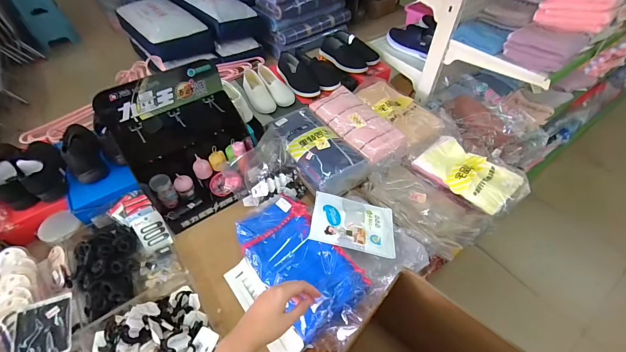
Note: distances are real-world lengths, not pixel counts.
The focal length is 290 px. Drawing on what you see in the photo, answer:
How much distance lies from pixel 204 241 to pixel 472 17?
4.033 ft

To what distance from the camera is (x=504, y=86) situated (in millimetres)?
1324

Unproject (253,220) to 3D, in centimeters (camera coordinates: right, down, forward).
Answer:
(-16.7, 12.5, 81.3)

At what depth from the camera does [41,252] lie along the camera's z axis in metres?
0.82

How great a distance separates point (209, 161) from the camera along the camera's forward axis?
0.93 m

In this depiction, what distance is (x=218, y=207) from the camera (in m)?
0.91

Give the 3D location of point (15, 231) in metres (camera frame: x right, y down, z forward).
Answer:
(-0.822, 0.153, 0.799)

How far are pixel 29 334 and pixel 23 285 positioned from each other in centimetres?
14.5

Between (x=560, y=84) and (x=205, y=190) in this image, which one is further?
(x=560, y=84)

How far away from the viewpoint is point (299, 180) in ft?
3.17

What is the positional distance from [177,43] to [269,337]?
8.769 ft

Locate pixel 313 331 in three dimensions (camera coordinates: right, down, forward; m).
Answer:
(0.002, 0.336, 0.623)

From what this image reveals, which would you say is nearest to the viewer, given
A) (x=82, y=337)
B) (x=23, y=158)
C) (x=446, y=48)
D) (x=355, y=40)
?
(x=82, y=337)

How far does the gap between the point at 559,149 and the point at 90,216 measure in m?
2.81

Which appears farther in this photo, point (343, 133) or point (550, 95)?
point (550, 95)

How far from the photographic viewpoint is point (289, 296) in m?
0.46

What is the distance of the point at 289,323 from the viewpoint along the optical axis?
44.9 centimetres

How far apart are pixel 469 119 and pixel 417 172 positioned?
12.81 inches

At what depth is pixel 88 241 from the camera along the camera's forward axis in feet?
2.56

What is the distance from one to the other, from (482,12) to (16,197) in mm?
1637

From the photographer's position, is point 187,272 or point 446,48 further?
point 446,48

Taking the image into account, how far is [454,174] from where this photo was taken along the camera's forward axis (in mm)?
907

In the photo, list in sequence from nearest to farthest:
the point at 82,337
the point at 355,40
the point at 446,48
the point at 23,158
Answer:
the point at 82,337, the point at 23,158, the point at 446,48, the point at 355,40
